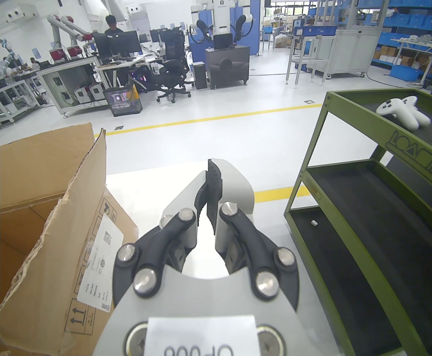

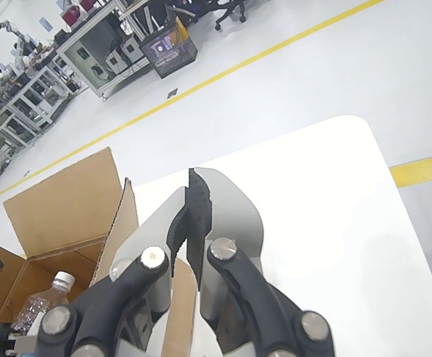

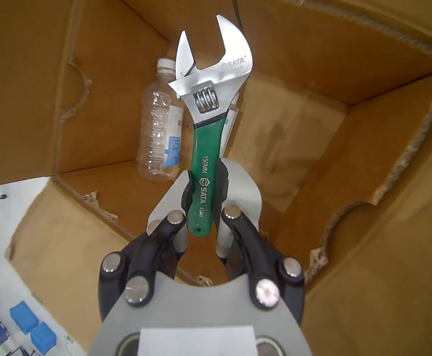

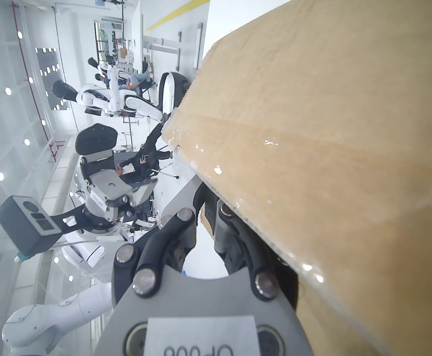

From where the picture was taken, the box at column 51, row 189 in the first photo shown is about 0.9 ft away.
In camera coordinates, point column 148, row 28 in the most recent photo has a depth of 11.7 ft.
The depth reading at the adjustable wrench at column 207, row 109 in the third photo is 0.3 ft.
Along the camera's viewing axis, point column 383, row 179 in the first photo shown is 2.1 ft out.
